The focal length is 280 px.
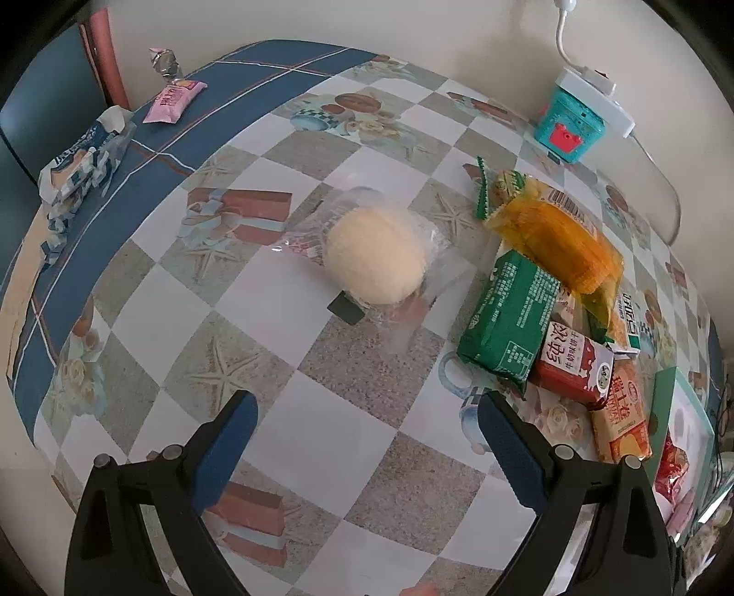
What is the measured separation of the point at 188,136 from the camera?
21.2cm

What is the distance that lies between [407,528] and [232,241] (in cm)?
21.7

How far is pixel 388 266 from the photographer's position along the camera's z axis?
0.142m

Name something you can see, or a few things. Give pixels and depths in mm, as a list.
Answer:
- wrapped bun (374, 261): 141 mm

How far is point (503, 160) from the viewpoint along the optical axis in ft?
0.798

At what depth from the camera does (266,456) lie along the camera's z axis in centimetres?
13.5

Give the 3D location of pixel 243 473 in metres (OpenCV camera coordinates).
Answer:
(-0.069, 0.090, 0.130)

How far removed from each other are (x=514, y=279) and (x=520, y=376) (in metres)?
0.057

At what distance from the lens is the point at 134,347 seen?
0.143 m

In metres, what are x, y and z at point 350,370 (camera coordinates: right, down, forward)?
(-0.009, 0.031, 0.158)

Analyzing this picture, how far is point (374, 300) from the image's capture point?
0.490 feet

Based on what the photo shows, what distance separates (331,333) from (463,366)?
8.3 centimetres

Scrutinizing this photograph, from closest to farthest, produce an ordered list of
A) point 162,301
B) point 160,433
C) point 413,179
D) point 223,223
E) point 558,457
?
1. point 558,457
2. point 160,433
3. point 162,301
4. point 223,223
5. point 413,179

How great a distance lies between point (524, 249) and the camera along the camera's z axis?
0.175m

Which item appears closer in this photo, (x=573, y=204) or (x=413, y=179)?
(x=573, y=204)

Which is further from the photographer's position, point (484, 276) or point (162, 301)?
point (484, 276)

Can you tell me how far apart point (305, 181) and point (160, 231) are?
0.407 ft

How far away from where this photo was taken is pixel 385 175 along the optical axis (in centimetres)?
21.1
